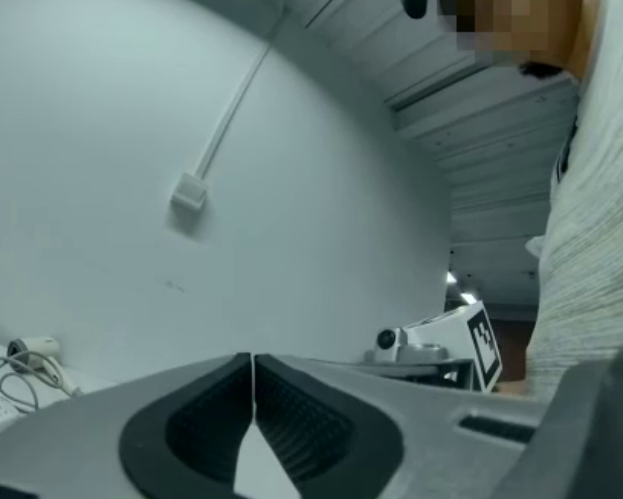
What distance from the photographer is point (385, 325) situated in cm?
126.3

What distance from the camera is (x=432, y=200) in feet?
6.147

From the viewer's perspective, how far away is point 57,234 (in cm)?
35.5

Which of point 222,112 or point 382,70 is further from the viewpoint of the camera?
point 382,70

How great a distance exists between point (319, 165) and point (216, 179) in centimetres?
49.1

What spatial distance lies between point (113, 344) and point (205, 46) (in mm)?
1099

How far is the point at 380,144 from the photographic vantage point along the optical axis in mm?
1388

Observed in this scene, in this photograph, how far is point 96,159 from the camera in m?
0.427

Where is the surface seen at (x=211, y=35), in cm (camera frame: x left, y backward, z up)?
(35.6, -67.8, 89.3)

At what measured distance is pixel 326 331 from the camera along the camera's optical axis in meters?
0.948

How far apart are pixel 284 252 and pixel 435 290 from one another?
1485 millimetres

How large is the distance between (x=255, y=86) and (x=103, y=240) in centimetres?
81.1

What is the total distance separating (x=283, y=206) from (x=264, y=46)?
79.6 centimetres

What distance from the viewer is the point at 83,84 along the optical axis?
380mm

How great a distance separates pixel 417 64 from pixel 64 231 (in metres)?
1.899

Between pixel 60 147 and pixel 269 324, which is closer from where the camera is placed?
pixel 60 147

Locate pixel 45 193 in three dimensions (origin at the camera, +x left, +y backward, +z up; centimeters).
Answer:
(66.2, -33.1, 15.0)

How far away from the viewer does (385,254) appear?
1.291 m

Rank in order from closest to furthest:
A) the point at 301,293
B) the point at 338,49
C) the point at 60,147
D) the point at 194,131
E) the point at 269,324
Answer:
the point at 60,147 < the point at 194,131 < the point at 269,324 < the point at 301,293 < the point at 338,49

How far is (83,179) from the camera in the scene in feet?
1.321

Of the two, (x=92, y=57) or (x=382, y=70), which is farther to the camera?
(x=382, y=70)

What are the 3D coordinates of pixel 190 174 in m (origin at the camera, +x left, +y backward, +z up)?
(0.333, -0.566, 0.215)

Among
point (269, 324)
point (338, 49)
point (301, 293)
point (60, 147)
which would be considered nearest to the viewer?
point (60, 147)
